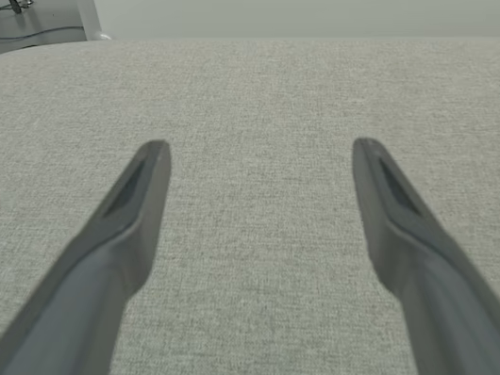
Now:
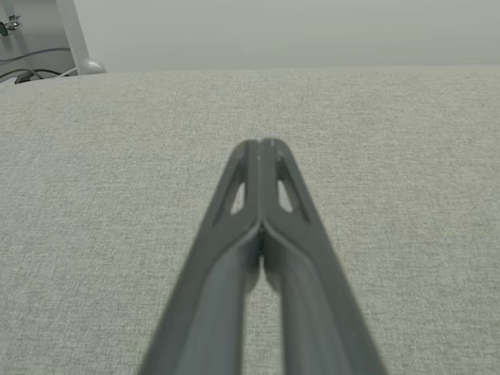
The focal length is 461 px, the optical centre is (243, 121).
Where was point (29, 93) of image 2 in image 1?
[33, 57]
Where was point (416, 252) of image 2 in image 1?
[479, 236]
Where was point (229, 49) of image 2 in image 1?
[249, 22]
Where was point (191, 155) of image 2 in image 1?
[209, 123]
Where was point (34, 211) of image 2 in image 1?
[29, 179]
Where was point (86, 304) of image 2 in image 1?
hidden
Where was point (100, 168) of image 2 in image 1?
[105, 134]
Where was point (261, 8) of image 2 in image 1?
out of view
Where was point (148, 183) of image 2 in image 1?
hidden
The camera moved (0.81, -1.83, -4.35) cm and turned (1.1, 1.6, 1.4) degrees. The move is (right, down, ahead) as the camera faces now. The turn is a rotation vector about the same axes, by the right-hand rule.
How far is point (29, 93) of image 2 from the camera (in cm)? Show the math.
Same point in image 1: (33, 57)
Lens distortion: small
With the camera's turn undone = (33, 57) rotated by (-1.1, -1.6, -1.4) degrees = (16, 71)
Disparity in y = 71 − 93 = -22 px
Pixels from centre = 71 − 121 = -50 px
Depth = (focal length × move down − pixels from centre × move ahead) / disparity = (461 × (-1.83) − (-50) × (-4.35)) / (-22) = (-843.63 − 217.5) / (-22) = -1061.13 / (-22) = 48.2 cm
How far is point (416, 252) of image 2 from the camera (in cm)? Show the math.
Same point in image 1: (479, 236)
Lens distortion: small
With the camera's turn undone = (479, 236) rotated by (-1.1, -1.6, -1.4) degrees = (467, 238)
Disparity in x = 467 − 416 = 51 px
Pixels from centre = 467 − 243 = 224 px
Depth = (focal length × move right − pixels from centre × move ahead) / disparity = (461 × 0.81 − 224 × (-4.35)) / 51 = (373.41 − (-974.4)) / 51 = 1347.81 / 51 = 26.4 cm
